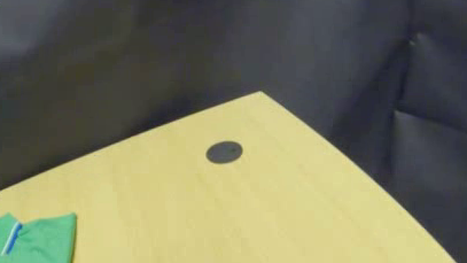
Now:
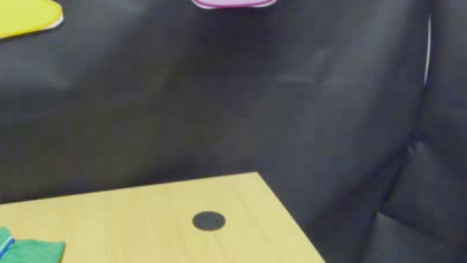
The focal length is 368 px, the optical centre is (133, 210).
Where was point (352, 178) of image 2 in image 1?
[362, 84]
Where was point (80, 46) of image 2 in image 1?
[33, 4]
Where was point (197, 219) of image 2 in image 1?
[212, 154]
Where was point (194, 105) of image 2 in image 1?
[172, 36]
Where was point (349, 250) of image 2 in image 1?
[377, 156]
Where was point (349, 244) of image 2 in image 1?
[375, 149]
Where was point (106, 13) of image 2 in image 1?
out of view
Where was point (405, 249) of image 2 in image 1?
[434, 151]
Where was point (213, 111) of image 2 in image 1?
[196, 39]
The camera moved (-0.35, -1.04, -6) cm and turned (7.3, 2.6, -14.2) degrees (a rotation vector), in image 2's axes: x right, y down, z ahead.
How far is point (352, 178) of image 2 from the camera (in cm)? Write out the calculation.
Match in image 1: (362, 84)
Lens distortion: too large to triangulate
Depth by eye ≈ 67.7 cm
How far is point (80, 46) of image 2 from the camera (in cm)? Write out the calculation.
Match in image 1: (33, 4)
Lens distortion: too large to triangulate
Depth by eye ≈ 54.2 cm
